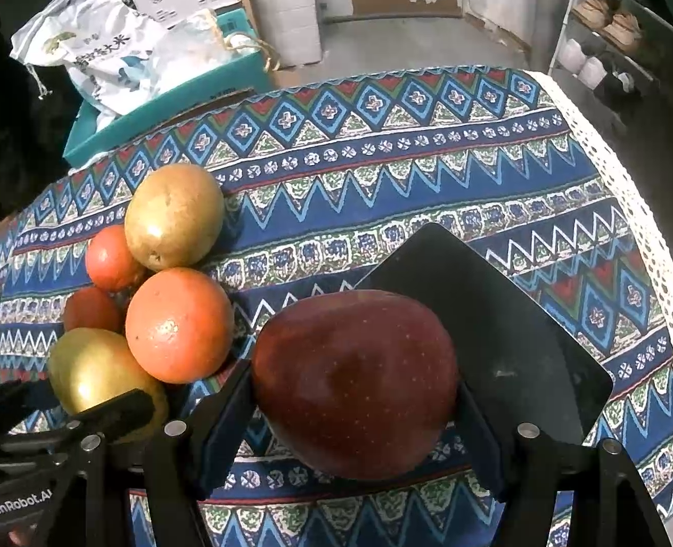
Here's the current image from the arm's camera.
Operator: depth check: the dark red apple located at <355, 380> beyond the flat black slab located at <493, 324>? True or false?
Robot: false
Operator: Estimate the camera's range to the surface at <518, 235>.
Robot: The camera is 17.9 cm from the surface at <518, 235>.
Operator: what depth is the surface at <517, 152> at
Robot: Depth: 20.5 cm.
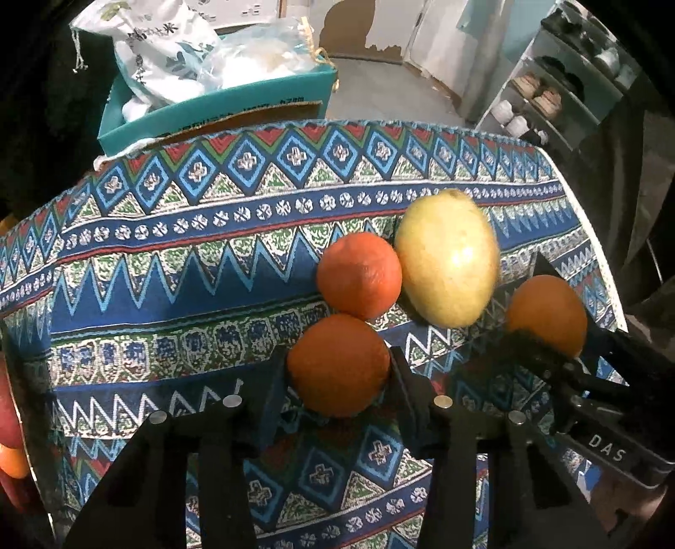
Operator: depth check: the reddish-orange tangerine located at <360, 275> beyond the orange located at <338, 365>? True or false?
Robot: true
Operator: Estimate the camera's range to the yellow-green mango located at <449, 260>.
Robot: The camera is 12.4 cm from the yellow-green mango located at <449, 260>.
Operator: what depth is the tablecloth located at <177, 270> at
Robot: Depth: 13.3 cm.
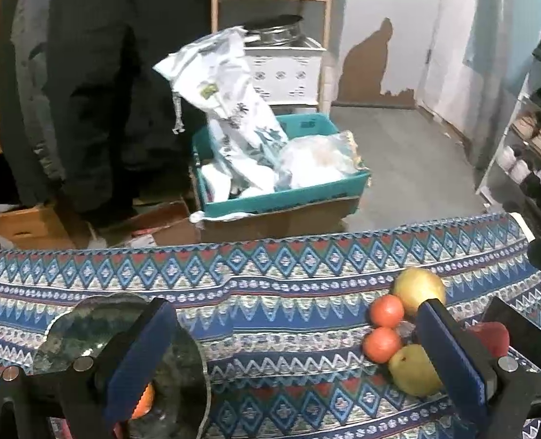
Operator: depth check: the black coat located at <97, 47> beyond the surface at <375, 186>? True or false?
Robot: false
Operator: Estimate the camera's range to the surface at <430, 180>.
Robot: The camera is 120.6 cm from the surface at <430, 180>.
Operator: what depth is the surface at <475, 207> at
Robot: Depth: 108.8 cm.
